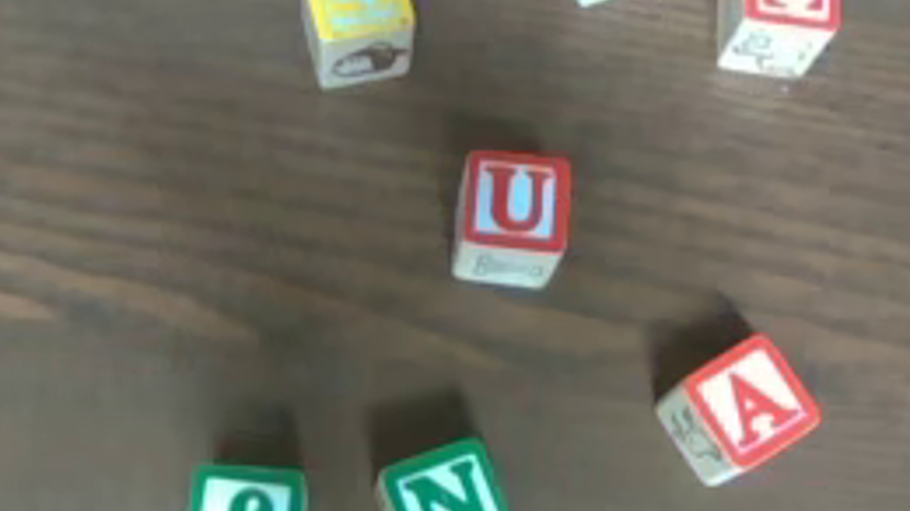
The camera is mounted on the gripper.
The photo places the green-lettered cube at x=246, y=509 at a depth of 30.2 cm.
For the red-faced cube at x=736, y=414, the width is 3.9 cm.
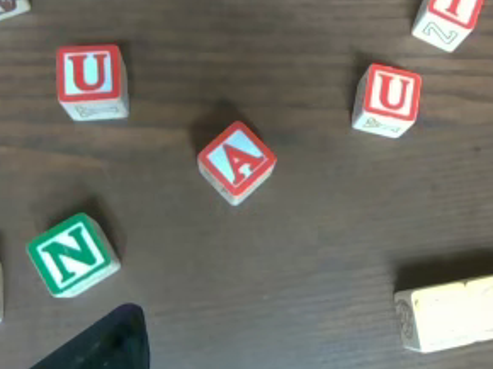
The photo places the red-faced cube at x=92, y=82 at a depth of 27.8 cm.
